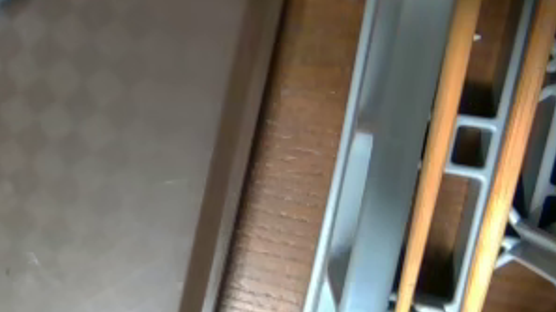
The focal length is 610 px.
the spot at (278,15) distance to camera: 8.7 inches
deeper of the spot at (474,236) and the spot at (351,215): the spot at (474,236)
range to the spot at (330,107): 8.9 inches
